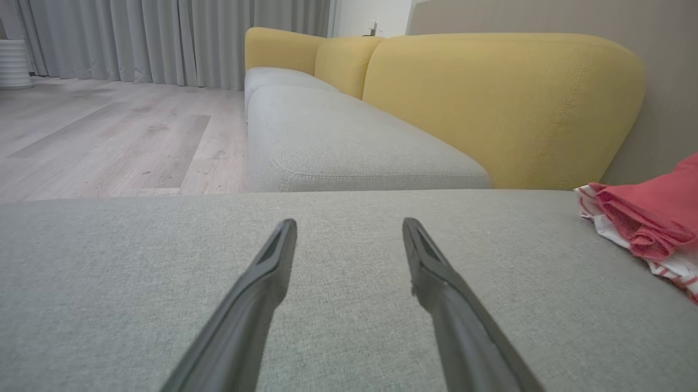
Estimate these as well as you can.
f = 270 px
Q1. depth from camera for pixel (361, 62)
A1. 146.8 centimeters

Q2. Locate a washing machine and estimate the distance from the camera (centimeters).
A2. washing machine not visible

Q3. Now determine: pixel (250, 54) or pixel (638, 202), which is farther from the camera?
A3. pixel (250, 54)

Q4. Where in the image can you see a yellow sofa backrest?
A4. (491, 98)

